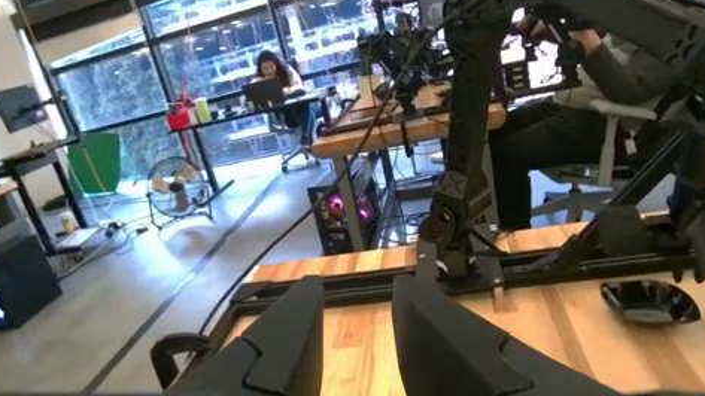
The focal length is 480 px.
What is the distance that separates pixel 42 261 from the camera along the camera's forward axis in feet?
10.419

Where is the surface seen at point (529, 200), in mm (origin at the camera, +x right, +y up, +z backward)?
(811, -13, -2285)

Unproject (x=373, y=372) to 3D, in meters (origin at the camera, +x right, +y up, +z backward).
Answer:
(0.025, -0.218, -0.594)

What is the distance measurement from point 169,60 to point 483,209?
4.707m

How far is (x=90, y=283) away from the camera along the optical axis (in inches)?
131.47

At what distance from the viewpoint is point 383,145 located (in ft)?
6.509

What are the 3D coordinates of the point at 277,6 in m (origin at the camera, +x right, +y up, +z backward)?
(-0.695, 1.770, -4.483)

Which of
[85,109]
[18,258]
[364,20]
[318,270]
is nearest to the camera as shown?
[318,270]

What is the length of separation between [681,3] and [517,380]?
526 mm

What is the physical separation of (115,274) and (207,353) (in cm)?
315.9

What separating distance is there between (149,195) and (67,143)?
2.660 feet

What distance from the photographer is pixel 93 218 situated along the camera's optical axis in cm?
453.8

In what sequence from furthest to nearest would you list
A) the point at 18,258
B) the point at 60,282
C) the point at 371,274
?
the point at 60,282
the point at 18,258
the point at 371,274

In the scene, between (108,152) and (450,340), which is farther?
(108,152)

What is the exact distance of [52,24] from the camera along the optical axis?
15.384ft

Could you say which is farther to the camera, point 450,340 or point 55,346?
point 55,346

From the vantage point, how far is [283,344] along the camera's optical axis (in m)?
0.070

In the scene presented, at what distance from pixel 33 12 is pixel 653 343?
580.8 centimetres

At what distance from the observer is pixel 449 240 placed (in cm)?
70.5

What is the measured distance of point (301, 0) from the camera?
445.5 centimetres

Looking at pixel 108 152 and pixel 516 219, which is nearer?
pixel 516 219

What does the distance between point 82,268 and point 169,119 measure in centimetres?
154.3

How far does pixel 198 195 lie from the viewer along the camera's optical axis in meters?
4.306
